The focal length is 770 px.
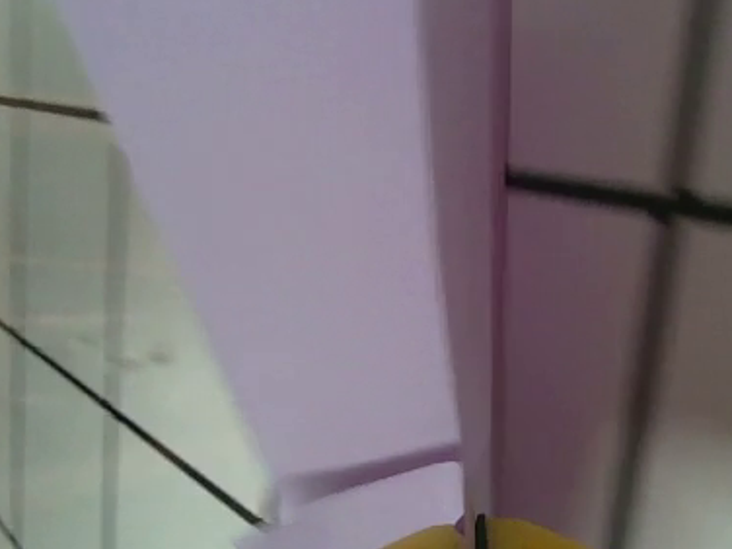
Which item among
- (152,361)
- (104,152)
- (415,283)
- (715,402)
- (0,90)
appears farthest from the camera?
(0,90)

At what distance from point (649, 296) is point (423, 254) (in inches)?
2.01

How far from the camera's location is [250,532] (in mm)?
212

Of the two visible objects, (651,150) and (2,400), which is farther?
(2,400)

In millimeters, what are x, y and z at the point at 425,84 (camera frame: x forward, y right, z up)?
(151, 12, 37)

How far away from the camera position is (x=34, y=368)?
0.342 meters

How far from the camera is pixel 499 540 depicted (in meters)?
0.083

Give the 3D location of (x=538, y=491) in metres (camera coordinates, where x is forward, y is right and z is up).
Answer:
(0.135, 0.031, -0.039)

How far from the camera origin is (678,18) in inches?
4.33

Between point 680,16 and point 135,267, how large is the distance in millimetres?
196

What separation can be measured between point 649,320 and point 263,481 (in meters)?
0.121

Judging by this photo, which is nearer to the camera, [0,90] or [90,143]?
[90,143]

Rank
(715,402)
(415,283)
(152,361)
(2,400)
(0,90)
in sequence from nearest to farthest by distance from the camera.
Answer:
(715,402) → (415,283) → (152,361) → (0,90) → (2,400)

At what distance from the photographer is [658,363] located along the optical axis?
0.115m

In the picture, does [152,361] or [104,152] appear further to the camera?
[104,152]

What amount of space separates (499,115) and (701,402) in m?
0.063

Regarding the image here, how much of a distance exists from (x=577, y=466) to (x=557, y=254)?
37mm

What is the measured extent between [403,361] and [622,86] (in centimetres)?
7.2

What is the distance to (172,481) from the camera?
0.247 meters

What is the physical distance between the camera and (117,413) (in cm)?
27.9

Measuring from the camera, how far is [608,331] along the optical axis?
0.122 m

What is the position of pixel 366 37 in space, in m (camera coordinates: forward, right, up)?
(0.160, 0.001, 0.049)

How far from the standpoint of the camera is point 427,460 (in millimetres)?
158
